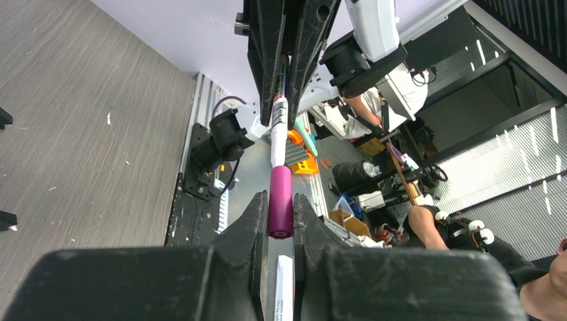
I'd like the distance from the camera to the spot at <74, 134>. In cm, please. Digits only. 44.9
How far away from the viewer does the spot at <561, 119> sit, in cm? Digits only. 361.6
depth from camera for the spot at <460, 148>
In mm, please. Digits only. 4135
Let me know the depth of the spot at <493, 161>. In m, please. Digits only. 3.894
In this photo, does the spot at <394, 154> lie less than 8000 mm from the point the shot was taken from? yes
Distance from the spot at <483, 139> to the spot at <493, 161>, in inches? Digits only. 13.5
